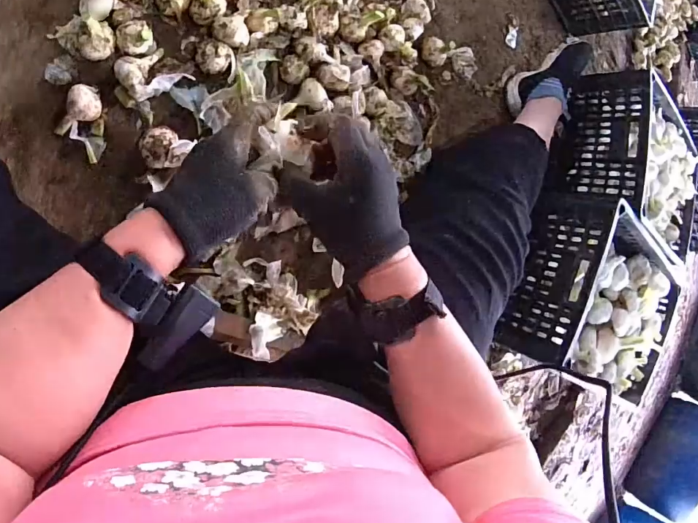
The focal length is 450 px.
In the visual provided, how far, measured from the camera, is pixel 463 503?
26.5 cm

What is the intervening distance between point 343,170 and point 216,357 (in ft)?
0.63

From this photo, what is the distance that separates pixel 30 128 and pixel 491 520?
23.27 inches

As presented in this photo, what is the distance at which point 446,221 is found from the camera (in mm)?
557

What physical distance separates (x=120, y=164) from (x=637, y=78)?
938 millimetres

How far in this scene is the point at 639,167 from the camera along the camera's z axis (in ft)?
2.23

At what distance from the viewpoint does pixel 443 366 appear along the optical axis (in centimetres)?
34.1

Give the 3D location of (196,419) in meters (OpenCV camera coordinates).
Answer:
(-0.093, 0.103, 0.264)

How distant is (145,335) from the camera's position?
0.943 ft

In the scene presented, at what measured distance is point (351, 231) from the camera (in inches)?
13.66

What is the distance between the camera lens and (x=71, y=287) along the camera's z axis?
0.780ft

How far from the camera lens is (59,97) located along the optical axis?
17.05 inches

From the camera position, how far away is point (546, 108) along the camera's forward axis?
699 millimetres

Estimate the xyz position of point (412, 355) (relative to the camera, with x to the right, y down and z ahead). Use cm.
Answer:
(5.2, 7.4, 35.1)

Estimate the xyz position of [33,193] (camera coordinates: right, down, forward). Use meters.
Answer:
(-0.374, -0.078, 0.439)

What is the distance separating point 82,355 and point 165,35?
17.01 inches
